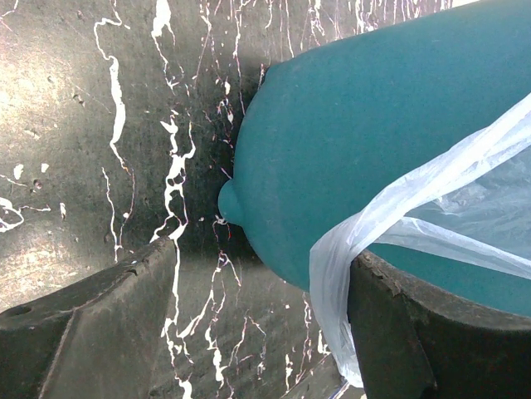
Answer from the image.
Q: distance gripper fingertips→the round teal plastic bin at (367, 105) (cm)?
A: 9.7 centimeters
Q: Is the gripper currently to the right of the trash bag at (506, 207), so that it must move left? (yes/no)
A: No
